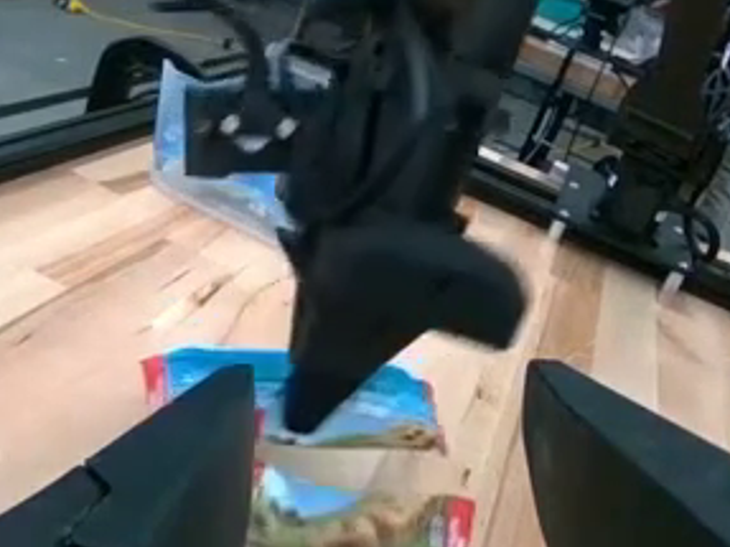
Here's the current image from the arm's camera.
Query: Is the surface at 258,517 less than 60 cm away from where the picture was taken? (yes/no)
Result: yes
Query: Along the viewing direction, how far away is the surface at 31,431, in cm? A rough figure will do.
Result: 32 cm
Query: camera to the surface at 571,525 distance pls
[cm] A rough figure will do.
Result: 9 cm
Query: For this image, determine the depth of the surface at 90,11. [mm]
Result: 4165 mm
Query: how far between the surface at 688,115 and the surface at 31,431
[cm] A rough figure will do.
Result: 54 cm
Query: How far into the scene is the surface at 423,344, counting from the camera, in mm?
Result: 490 mm
